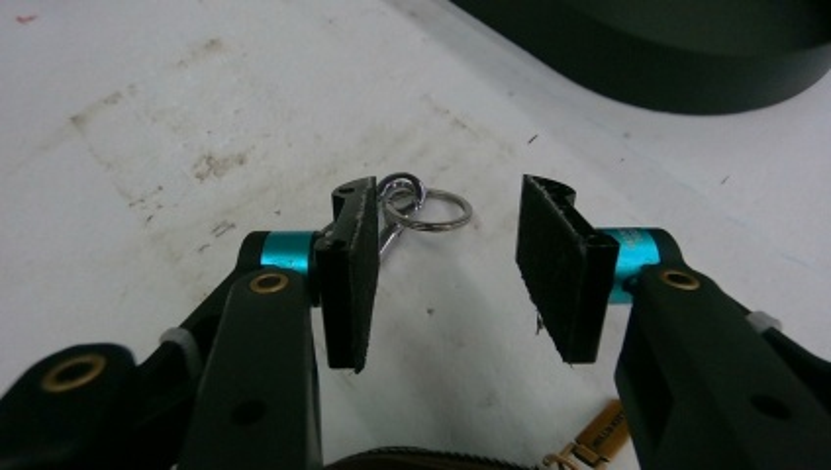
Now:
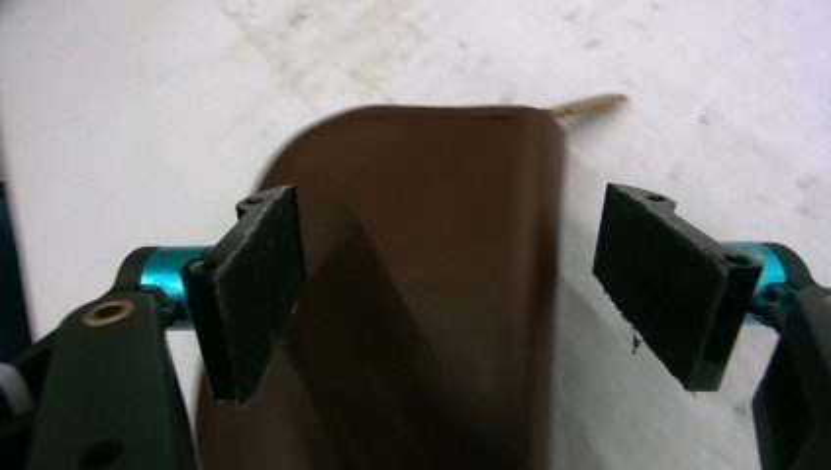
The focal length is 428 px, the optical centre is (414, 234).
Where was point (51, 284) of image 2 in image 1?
out of view
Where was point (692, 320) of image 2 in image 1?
on the gripper
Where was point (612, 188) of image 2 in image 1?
on the gripper
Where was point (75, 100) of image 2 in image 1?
out of view
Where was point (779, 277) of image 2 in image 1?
on the gripper
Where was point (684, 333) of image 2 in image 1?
on the gripper
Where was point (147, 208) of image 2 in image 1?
out of view
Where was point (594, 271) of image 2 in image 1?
on the gripper
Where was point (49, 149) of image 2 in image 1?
out of view
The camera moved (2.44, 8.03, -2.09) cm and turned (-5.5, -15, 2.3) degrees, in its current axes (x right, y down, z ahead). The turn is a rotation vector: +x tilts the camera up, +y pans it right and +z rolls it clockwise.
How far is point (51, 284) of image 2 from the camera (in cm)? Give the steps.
Match in image 1: out of view, so can't triangulate
Depth by eye ≈ 17.3 cm
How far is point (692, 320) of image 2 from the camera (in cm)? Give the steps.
Match in image 1: it moves with the camera, so can't triangulate
Depth by eye ≈ 6.9 cm
